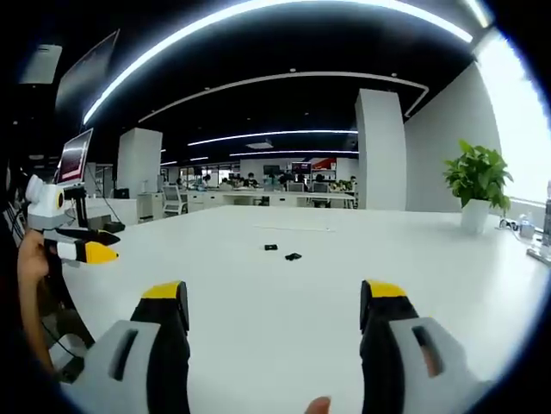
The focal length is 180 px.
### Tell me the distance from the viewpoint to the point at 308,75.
around 2268mm

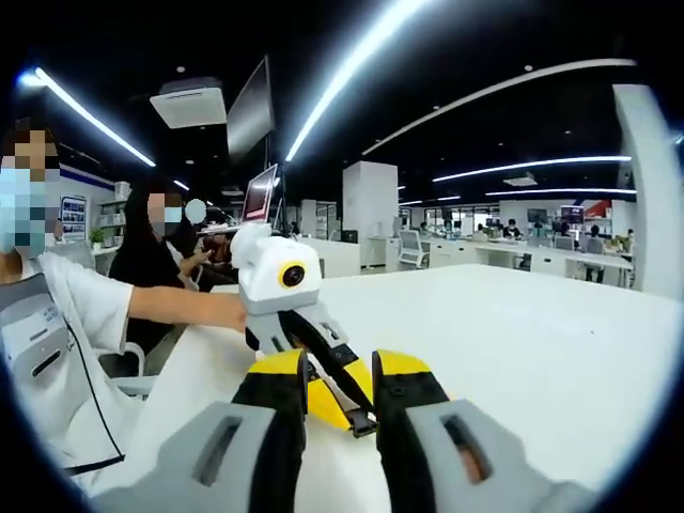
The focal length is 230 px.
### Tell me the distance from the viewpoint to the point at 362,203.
around 5033mm

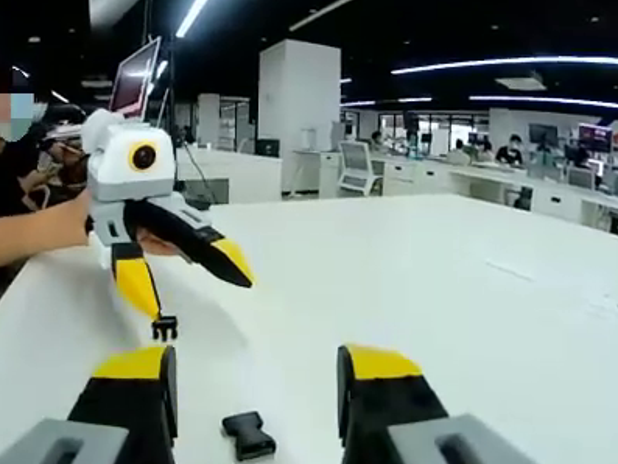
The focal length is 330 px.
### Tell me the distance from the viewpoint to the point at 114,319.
around 230mm

